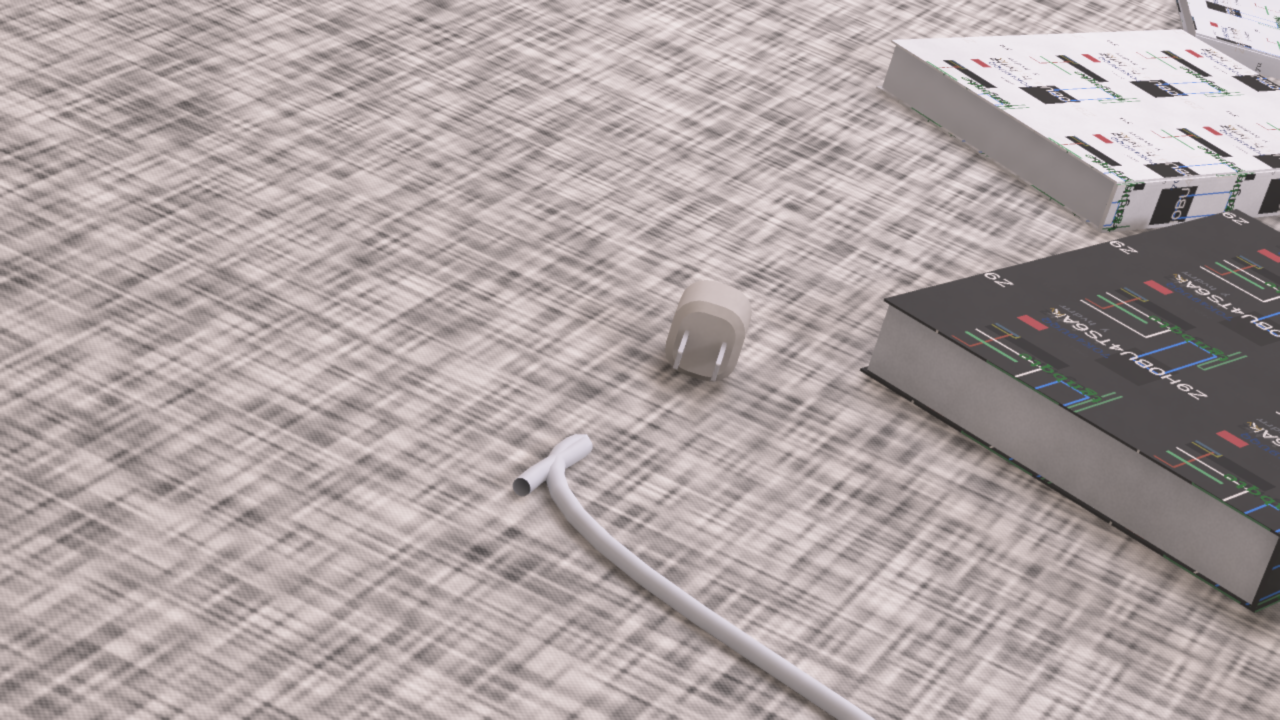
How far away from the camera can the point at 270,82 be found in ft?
3.86

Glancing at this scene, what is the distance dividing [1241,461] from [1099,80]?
37.0 cm

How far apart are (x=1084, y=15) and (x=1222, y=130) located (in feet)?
0.62

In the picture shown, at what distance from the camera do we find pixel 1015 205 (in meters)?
1.28

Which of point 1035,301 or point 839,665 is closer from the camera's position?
point 839,665

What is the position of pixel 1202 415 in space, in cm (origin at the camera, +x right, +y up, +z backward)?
(18.6, -1.8, -106.4)

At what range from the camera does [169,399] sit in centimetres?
93.7

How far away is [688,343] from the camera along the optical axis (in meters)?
1.04

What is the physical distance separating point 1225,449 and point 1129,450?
0.04 m

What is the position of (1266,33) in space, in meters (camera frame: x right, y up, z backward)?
(0.303, 0.158, -1.555)

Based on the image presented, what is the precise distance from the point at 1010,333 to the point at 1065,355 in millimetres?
20

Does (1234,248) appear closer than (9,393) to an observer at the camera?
No

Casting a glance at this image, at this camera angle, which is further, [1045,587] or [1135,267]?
[1135,267]

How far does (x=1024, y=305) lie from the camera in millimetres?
1108

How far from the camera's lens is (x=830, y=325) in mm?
1119

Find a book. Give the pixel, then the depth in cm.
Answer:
(1104,120), 133.0 cm

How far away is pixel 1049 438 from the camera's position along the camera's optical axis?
104.8 centimetres

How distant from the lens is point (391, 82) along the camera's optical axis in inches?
47.65
